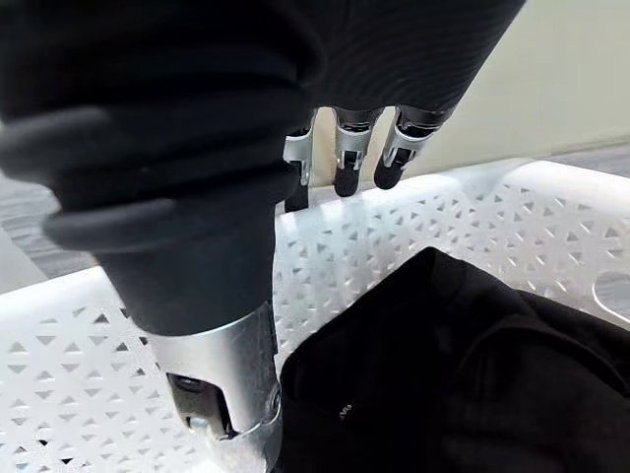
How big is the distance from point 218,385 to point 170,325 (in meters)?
0.018

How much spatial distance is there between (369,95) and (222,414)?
0.264 feet

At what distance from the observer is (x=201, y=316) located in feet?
0.178

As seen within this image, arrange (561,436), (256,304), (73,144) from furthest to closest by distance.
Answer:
(561,436) → (256,304) → (73,144)

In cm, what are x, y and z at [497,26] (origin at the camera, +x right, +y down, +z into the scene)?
(3.4, -4.0, 5.3)

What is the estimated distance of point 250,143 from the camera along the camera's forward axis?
48 millimetres

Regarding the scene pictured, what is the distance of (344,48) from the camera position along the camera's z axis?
0.055 meters

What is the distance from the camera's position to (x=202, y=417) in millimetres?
68

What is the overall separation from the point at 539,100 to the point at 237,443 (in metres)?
0.203

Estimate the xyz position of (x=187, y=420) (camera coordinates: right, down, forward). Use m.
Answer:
(-0.028, 0.040, 0.070)

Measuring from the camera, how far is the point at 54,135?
4.0cm

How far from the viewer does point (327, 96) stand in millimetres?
68

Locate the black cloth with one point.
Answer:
(454, 365)

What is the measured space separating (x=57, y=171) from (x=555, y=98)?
21.1cm

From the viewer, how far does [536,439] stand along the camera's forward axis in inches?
4.26

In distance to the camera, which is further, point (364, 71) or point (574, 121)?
point (574, 121)

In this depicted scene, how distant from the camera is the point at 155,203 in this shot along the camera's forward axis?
1.68 inches

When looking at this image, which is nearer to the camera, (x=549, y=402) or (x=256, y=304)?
(x=256, y=304)
